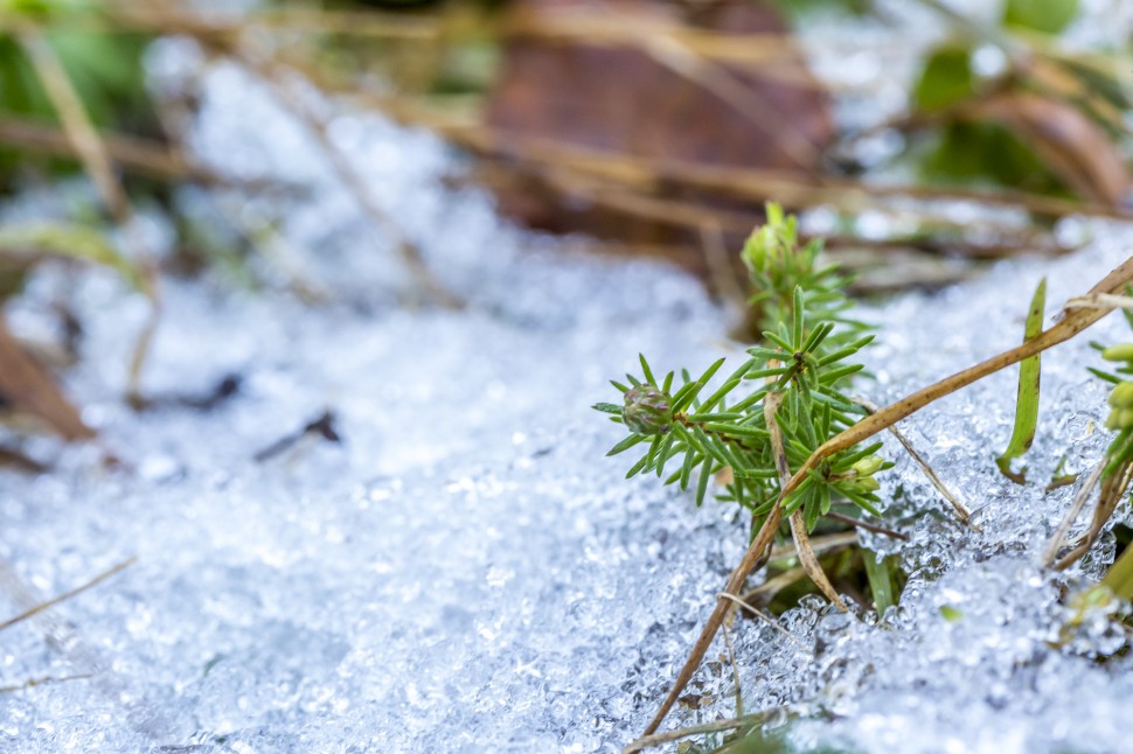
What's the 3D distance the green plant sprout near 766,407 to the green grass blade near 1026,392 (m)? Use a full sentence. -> The green plant sprout near 766,407 and the green grass blade near 1026,392 sit about 0.050 metres from each other.
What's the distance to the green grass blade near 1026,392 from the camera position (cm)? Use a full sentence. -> Seen from the camera, the green grass blade near 1026,392 lies at a depth of 30.4 centimetres.
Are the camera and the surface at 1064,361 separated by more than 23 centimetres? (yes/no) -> yes
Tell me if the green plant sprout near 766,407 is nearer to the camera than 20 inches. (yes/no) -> yes
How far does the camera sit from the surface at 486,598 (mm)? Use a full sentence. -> The camera sees the surface at 486,598 at a depth of 330 millimetres.
